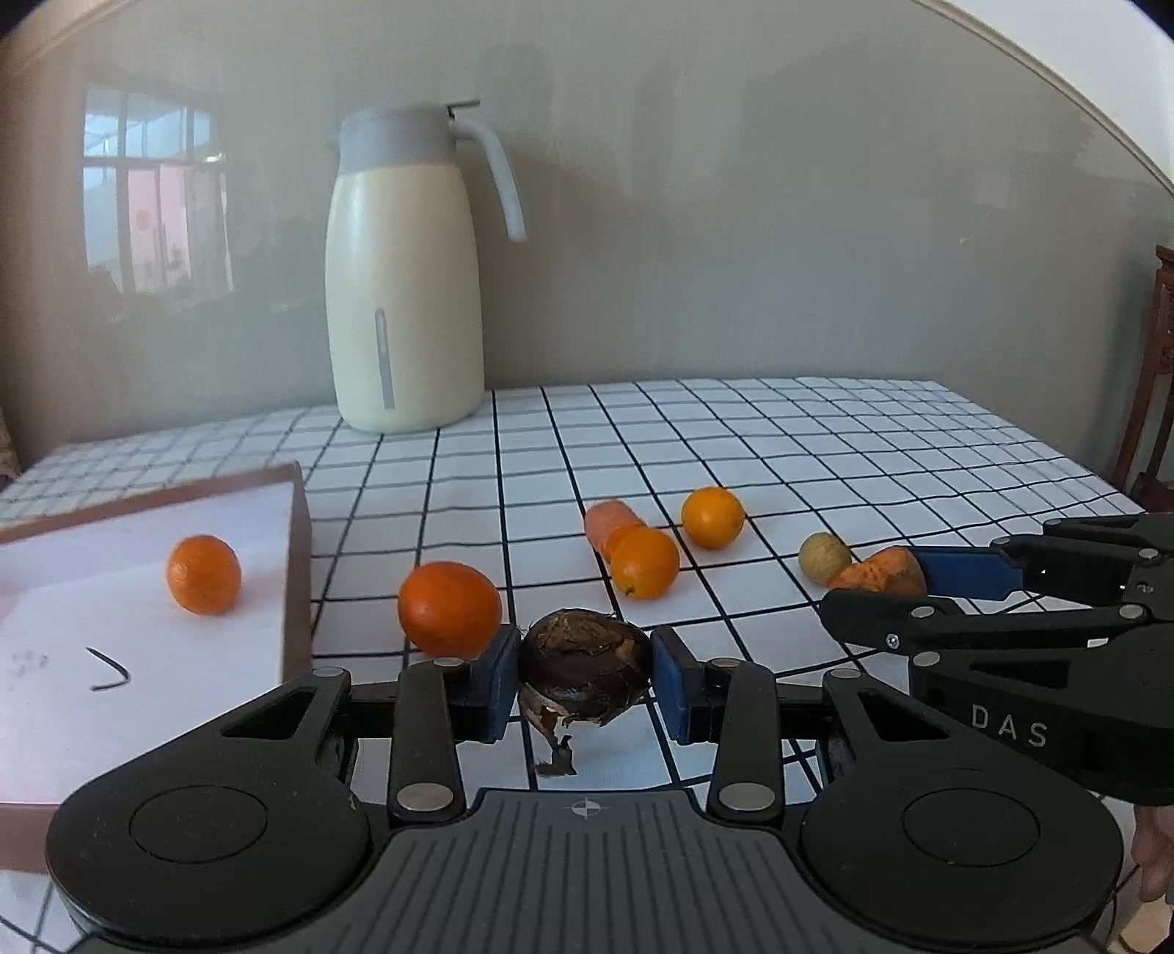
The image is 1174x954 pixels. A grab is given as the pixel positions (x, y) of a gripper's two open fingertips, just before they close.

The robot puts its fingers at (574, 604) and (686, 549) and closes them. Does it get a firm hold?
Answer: Yes

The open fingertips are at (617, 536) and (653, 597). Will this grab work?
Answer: No

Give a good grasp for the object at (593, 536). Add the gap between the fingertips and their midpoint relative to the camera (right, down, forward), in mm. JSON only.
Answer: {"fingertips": [[581, 569], [684, 560]], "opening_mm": 52, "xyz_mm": [23, 28, 270]}

